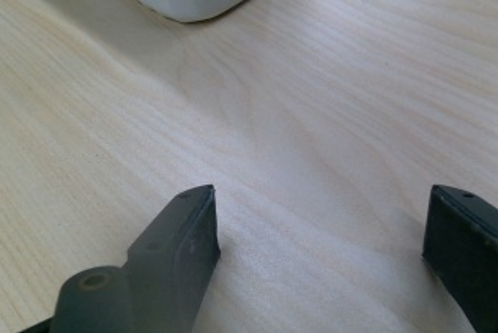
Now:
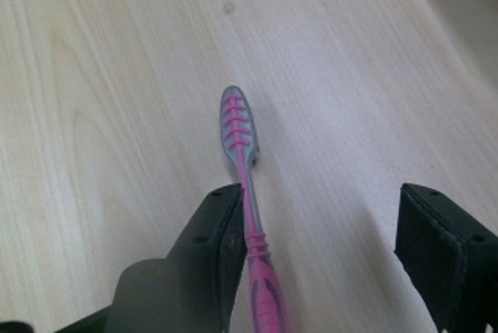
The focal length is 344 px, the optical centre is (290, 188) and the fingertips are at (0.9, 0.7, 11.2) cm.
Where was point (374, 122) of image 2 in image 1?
[32, 136]
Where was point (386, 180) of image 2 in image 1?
[46, 183]
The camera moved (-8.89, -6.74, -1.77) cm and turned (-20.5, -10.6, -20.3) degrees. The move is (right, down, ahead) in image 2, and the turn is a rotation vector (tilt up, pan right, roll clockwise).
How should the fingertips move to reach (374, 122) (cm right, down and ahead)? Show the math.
In image 1: (32, 136)
Lens distortion: small
With the camera's turn undone = (32, 136) rotated by (20.5, 10.6, 20.3) degrees = (143, -72)
Disparity in x = 143 - 374 = -231 px
Pixels from centre = 143 - 290 = -147 px
Depth = (focal length * move right - pixels from centre * move ahead) / disparity = (344 * (-8.89) - (-147) * (-1.77)) / (-231) = (-3058.16 - 260.19) / (-231) = -3318.35 / (-231) = 14.4 cm
Right of the camera = (x - centre x) * depth / focal length = (374 - 290) * 14.4 / 344 = 3.5 cm
Down from the camera = (y - centre y) * depth / focal length = (122 - 188) * 14.4 / 344 = -2.8 cm
From the fingertips = (right, down, depth) - fingertips = (3.5, -2.8, 14.4) - (0.9, 0.7, 11.2) = (2.6, -3.5, 3.2) cm
Between the fingers? no
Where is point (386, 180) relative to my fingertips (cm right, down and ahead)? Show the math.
In image 1: (46, 183)
Lens distortion: small
With the camera's turn undone = (46, 183) rotated by (20.5, 10.6, 20.3) degrees = (148, -14)
Disparity in x = 148 - 386 = -238 px
Pixels from centre = 148 - 290 = -142 px
Depth = (focal length * move right - pixels from centre * move ahead) / disparity = (344 * (-8.89) - (-142) * (-1.77)) / (-238) = (-3058.16 - 251.34) / (-238) = -3309.5 / (-238) = 13.9 cm
Right of the camera = (x - centre x) * depth / focal length = (386 - 290) * 13.9 / 344 = 3.9 cm
Down from the camera = (y - centre y) * depth / focal length = (180 - 188) * 13.9 / 344 = -0.3 cm
From the fingertips = (right, down, depth) - fingertips = (3.9, -0.3, 13.9) - (0.9, 0.7, 11.2) = (3.0, -1.0, 2.7) cm
Between the fingers? no
